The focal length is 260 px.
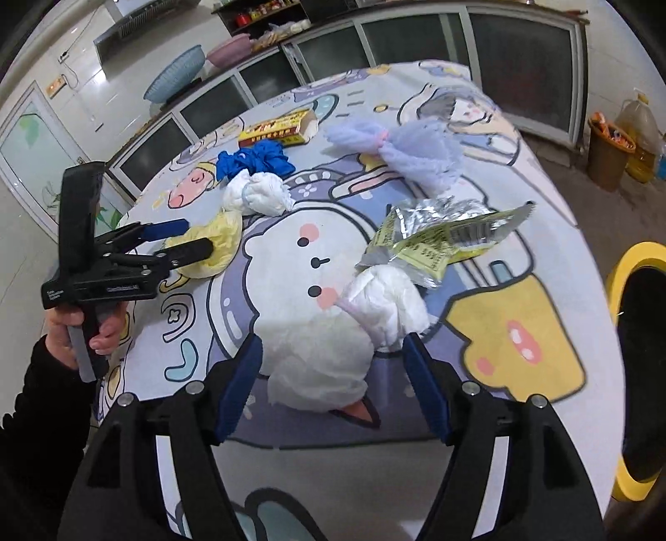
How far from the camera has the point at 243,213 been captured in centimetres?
24.5

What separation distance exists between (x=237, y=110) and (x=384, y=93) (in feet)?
4.726

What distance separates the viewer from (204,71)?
1.267m

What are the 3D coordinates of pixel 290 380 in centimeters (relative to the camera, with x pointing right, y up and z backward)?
(-2.0, -5.2, -11.1)

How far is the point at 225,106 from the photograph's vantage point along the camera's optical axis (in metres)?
1.279

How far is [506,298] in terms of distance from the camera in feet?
0.399

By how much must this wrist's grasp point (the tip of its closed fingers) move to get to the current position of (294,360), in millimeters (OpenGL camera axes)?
(-19, -6, 15)

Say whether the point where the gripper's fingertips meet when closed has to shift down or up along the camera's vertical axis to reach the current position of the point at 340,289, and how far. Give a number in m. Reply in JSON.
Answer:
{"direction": "up", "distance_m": 0.024}

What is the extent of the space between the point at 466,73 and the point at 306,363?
661 mm

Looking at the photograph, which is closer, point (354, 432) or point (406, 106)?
point (354, 432)

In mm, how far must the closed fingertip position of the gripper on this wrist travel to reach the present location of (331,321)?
16

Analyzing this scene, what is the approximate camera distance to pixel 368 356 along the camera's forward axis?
114 millimetres

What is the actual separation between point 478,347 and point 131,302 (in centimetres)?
39.0

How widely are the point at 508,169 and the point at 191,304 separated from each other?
1.027ft

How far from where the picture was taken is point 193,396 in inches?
2.65

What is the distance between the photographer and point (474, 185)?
17.4 centimetres

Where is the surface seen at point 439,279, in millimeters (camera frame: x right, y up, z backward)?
(57, -5, -129)

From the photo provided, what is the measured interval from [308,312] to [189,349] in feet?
0.369

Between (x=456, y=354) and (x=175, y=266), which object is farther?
(x=175, y=266)

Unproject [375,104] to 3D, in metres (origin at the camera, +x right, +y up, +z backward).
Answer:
(0.065, 0.252, -0.325)

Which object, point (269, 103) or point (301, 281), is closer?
point (301, 281)

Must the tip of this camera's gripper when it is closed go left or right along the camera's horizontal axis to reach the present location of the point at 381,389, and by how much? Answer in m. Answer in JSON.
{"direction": "right", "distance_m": 0.024}

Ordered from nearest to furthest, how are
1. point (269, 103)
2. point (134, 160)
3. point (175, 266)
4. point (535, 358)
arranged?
point (535, 358), point (175, 266), point (269, 103), point (134, 160)

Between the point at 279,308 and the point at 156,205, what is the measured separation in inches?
17.44

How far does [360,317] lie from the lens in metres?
0.116

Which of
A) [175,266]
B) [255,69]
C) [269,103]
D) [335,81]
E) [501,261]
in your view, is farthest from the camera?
[255,69]

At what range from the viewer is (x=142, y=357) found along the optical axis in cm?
19.9
